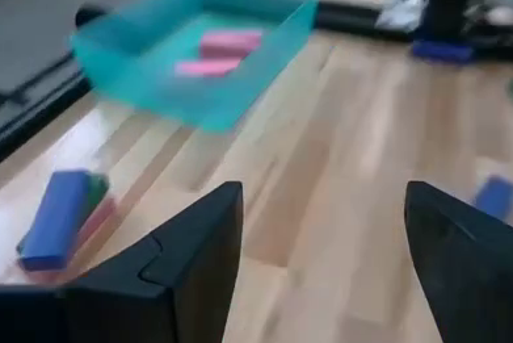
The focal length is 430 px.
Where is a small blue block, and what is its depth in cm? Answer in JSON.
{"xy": [499, 191], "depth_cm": 34.5}
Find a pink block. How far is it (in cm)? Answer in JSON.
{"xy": [227, 44], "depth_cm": 51.1}
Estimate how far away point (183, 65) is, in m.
0.510
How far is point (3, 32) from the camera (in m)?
2.435
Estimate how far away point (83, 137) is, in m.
0.407
